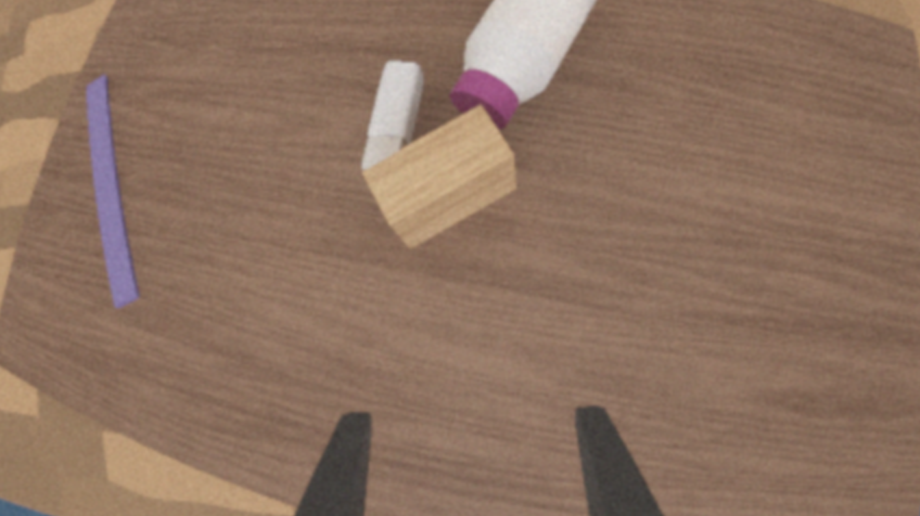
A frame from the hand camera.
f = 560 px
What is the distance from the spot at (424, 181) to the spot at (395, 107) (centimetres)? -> 6 cm
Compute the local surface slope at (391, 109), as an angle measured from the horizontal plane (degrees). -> 1 deg
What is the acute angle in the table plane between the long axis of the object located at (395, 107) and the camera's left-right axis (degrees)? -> 81 deg
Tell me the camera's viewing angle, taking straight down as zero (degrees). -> 14 deg
